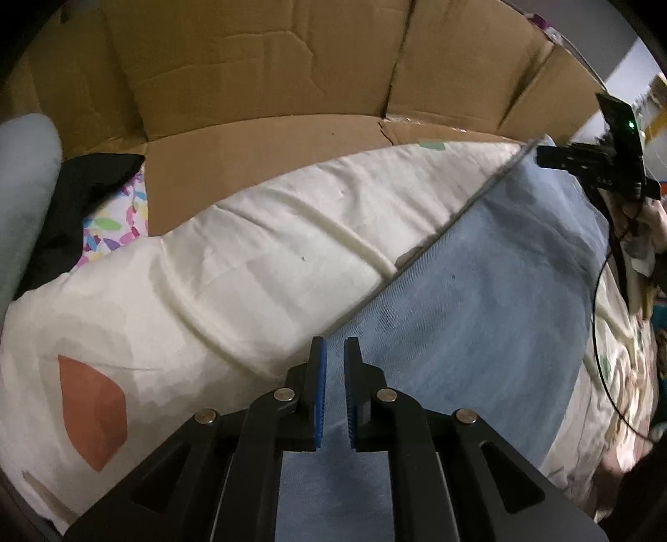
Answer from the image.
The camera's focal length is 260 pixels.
<question>How far away from the viewer does the cream quilt located at [250, 271] sit?</question>
<answer>Close to 169 mm.</answer>
<question>Let me know the depth of the spot at pixel [209, 314].</question>
<answer>Close to 155 mm.</answer>
<question>Estimate the camera's range to the light blue denim garment located at [480, 334].</question>
<answer>Estimated at 179 mm.</answer>
<question>Please report the distance between the lens and the colourful patterned fabric located at [117, 225].</question>
<answer>Maybe 162 mm.</answer>
